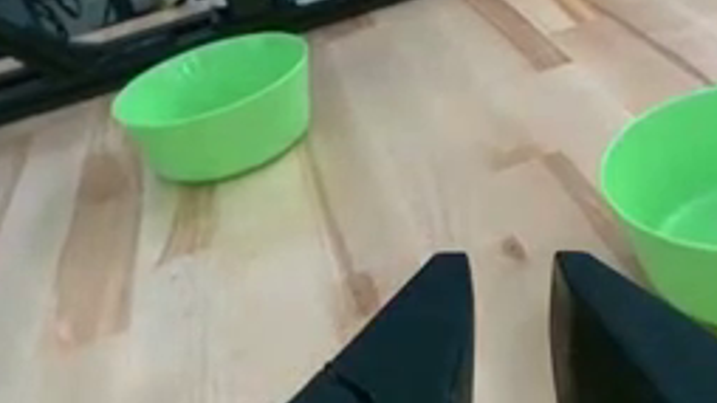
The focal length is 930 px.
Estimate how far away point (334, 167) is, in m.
0.506
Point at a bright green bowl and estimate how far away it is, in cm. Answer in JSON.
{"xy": [207, 133], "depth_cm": 49.5}
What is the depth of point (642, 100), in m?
0.489
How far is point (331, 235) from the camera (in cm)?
44.3
